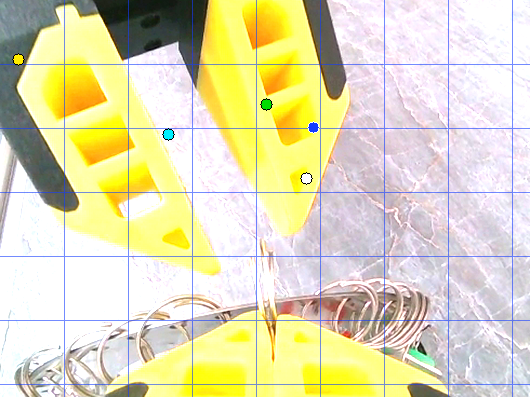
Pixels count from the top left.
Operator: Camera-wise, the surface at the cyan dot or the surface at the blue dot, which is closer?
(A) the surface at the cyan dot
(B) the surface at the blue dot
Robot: B
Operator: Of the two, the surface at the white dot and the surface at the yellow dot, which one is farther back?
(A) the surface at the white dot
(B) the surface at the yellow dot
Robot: A
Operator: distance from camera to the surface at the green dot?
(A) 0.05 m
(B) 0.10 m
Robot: B
